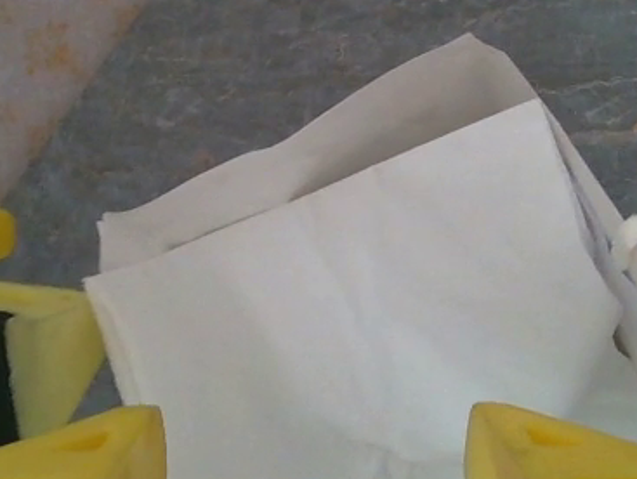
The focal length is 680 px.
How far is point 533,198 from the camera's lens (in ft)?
0.512

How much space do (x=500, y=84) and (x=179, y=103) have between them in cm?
44.2

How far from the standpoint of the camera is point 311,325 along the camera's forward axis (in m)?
0.169

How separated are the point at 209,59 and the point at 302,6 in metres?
0.093

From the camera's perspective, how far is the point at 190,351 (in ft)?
0.547

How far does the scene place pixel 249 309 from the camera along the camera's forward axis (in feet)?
0.552

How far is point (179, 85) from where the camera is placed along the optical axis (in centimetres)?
57.2

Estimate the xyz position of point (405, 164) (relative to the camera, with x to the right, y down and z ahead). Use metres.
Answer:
(0.020, -0.018, 0.160)

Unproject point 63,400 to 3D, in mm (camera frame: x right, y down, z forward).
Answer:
(-56, 35, 151)

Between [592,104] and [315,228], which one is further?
[592,104]

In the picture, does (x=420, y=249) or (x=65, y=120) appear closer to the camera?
(x=420, y=249)

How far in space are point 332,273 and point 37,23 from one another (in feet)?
1.753

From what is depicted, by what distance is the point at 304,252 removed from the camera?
0.167 m

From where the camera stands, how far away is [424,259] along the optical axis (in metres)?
0.165

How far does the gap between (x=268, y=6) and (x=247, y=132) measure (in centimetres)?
12.1

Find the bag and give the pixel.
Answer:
(358, 342)

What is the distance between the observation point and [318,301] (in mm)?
169

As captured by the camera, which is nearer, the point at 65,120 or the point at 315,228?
the point at 315,228
